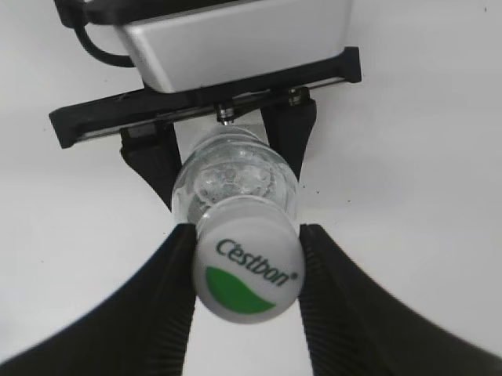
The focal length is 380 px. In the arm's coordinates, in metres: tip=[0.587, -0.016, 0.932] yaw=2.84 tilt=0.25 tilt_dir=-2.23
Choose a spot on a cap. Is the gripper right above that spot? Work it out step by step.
Cap: at (248, 268)
Going straight down, the gripper lands at: (249, 254)
Offset right in the image ≈ -0.002 m
Offset up in the image ≈ 0.004 m
Image right, in the arm's axes = (cos(yaw), sin(yaw)) = (cos(2.84), sin(2.84)) = (-0.955, 0.297)
Image up, in the arm's axes = (-sin(yaw), cos(yaw)) = (-0.297, -0.955)
Move = offset right × image right + offset up × image up = -0.002 × (-0.955, 0.297) + 0.004 × (-0.297, -0.955) = (0.001, -0.004) m
Goal = tip + move = (0.587, -0.016) + (0.001, -0.004) = (0.588, -0.020) m
Length of the move = √(0.001² + (-0.004)²) = 0.004 m
Lined up (within 0.02 m)? 0.004 < 0.02, so yes
